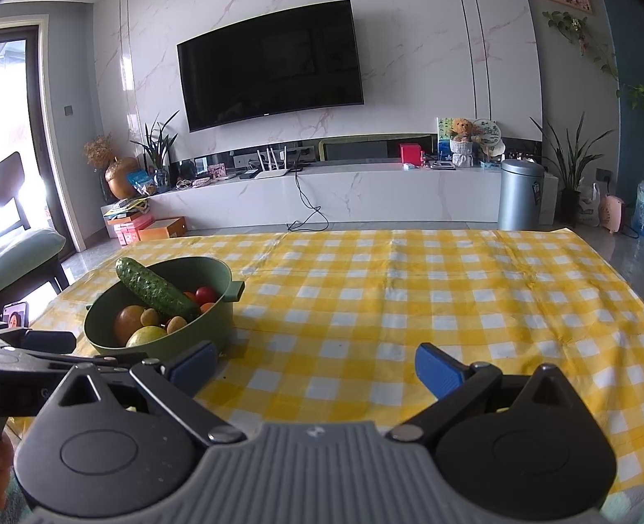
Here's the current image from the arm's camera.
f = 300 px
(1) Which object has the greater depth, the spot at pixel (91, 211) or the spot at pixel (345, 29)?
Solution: spot at pixel (91, 211)
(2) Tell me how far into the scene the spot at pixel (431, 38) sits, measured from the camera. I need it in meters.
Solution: 1.44
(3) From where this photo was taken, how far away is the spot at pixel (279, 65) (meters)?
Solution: 1.63
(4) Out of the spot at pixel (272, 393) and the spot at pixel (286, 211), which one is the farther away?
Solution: spot at pixel (286, 211)
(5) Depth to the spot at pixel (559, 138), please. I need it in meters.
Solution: 1.50
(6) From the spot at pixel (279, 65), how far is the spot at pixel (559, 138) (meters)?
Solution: 1.90
